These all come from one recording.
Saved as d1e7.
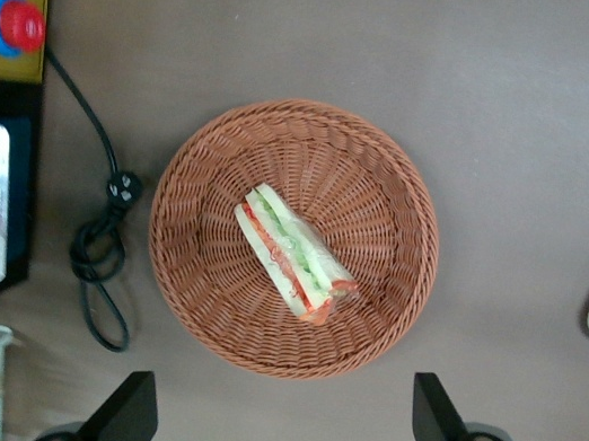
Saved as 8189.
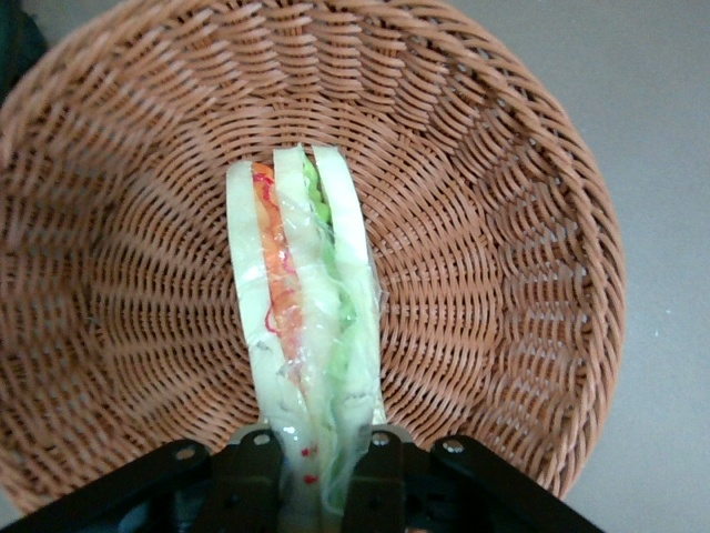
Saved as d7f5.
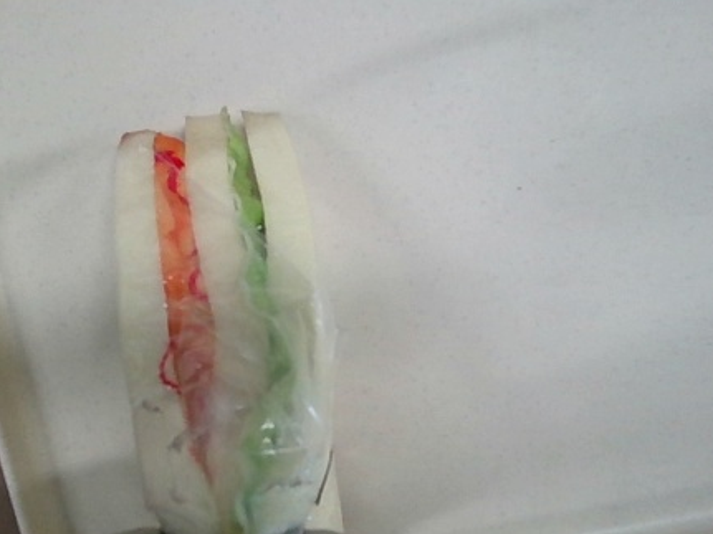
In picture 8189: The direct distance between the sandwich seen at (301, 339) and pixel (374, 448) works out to 4.0 cm.
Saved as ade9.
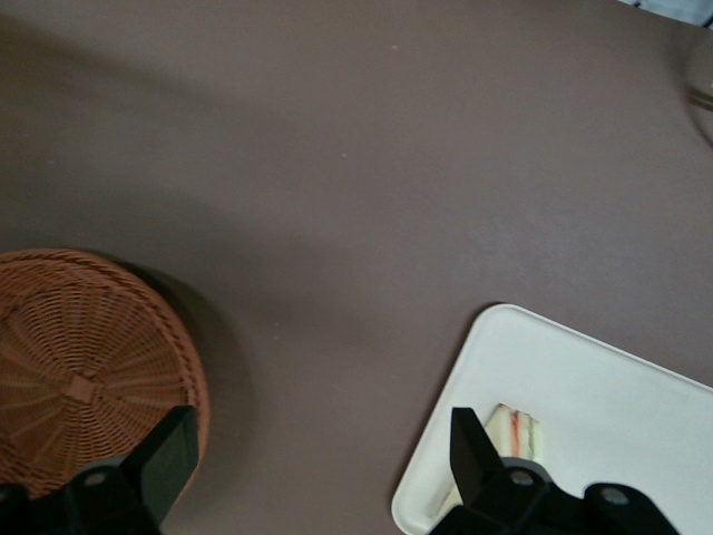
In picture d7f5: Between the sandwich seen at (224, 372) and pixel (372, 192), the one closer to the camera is the sandwich seen at (224, 372).
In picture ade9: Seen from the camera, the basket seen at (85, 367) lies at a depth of 44.4 cm.
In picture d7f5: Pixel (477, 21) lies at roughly 20.2 cm from the camera.
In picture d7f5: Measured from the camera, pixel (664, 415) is 22.3 cm away.
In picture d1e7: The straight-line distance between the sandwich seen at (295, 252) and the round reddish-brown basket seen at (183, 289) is 15.4 cm.
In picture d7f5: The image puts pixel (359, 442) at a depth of 21.2 cm.
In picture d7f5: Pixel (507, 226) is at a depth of 21.0 cm.
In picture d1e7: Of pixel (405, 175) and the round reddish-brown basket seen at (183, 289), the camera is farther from the round reddish-brown basket seen at (183, 289).
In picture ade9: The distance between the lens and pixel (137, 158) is 43.7 cm.
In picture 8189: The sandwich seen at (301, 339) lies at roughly 13.6 cm from the camera.
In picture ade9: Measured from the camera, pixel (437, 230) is 43.1 cm away.
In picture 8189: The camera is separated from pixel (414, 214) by 22.2 cm.
